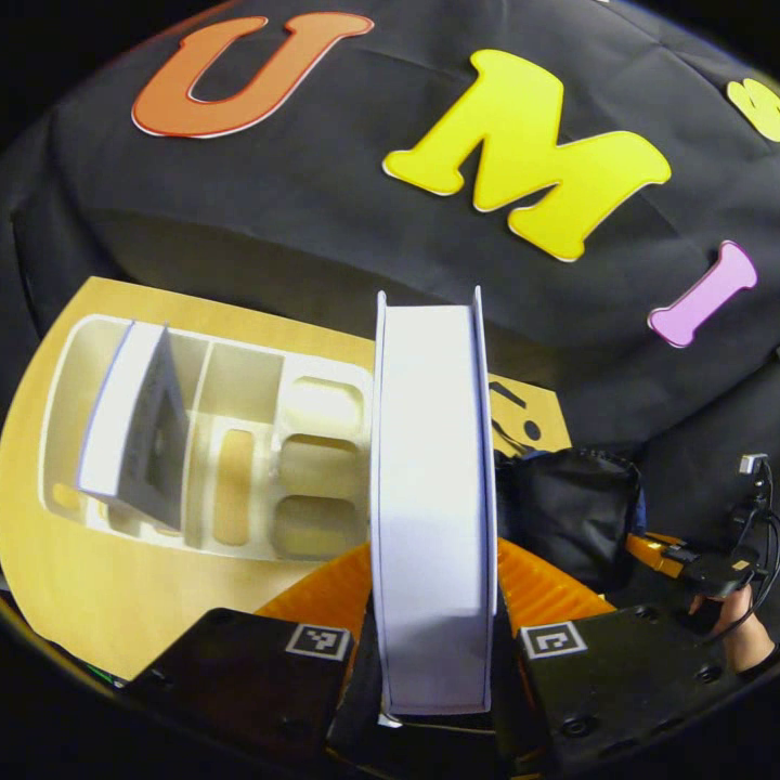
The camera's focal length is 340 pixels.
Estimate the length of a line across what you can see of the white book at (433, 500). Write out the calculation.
True size ≈ 4.0 cm
Edges: (372, 502), (494, 500)
Size in pixels = √((494 − 372)² + (502 − 500)²) = 122 px
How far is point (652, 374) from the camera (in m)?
0.78
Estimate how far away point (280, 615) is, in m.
0.07
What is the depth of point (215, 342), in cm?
28.4
